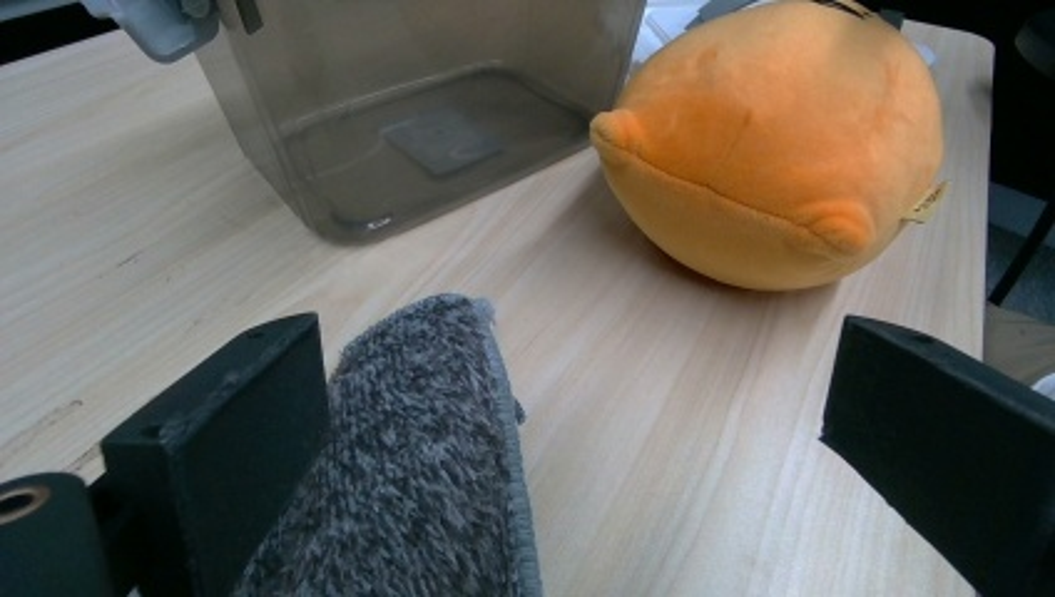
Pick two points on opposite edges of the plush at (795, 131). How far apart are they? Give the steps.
Physical size ≈ 12.7 cm
Endpoints: (649, 240), (913, 45)
Size in pixels = sqrt((913 - 649)^2 + (240 - 45)^2) = 328 px
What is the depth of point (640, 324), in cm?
23.2
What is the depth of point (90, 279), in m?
0.239
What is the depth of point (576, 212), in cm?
28.2
